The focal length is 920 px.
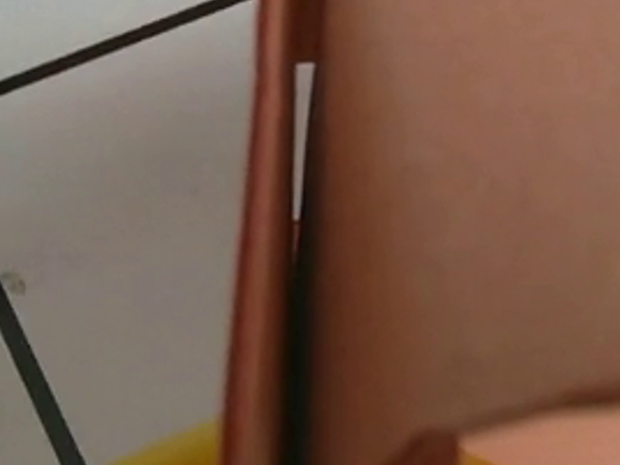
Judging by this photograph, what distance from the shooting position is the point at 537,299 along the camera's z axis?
37mm

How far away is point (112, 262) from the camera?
183 mm

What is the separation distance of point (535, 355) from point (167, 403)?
0.144 m

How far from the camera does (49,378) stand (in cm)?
17.2

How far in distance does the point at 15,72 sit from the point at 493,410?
0.184 m

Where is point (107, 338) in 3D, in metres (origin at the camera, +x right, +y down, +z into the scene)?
(-0.039, 0.020, 0.177)

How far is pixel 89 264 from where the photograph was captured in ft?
0.599

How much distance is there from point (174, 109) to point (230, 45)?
0.022 m

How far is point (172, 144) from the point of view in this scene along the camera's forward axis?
197mm

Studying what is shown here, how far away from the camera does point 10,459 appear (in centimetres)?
16.5

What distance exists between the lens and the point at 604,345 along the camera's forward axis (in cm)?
3.6

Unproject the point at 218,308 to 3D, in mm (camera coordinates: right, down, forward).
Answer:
(-18, 15, 182)

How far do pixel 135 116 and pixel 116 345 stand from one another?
0.170ft

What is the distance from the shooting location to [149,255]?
0.608 feet

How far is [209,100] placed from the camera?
20.3 cm

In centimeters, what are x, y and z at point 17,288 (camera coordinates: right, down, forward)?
(-5.7, 1.1, 17.9)
